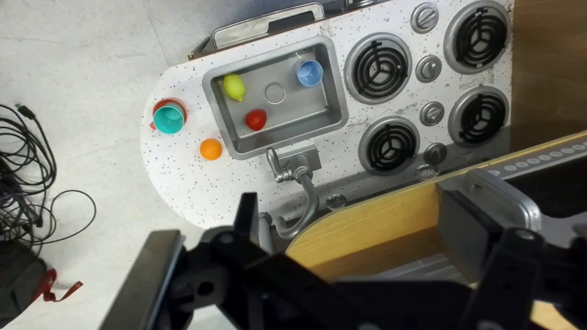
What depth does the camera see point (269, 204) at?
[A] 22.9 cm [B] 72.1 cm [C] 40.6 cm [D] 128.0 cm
B
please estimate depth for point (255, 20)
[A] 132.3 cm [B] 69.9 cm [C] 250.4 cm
B
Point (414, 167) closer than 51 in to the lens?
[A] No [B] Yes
B
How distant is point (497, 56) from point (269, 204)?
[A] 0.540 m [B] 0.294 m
A
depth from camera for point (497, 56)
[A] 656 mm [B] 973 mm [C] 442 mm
A
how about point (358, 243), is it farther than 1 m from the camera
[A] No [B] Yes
A
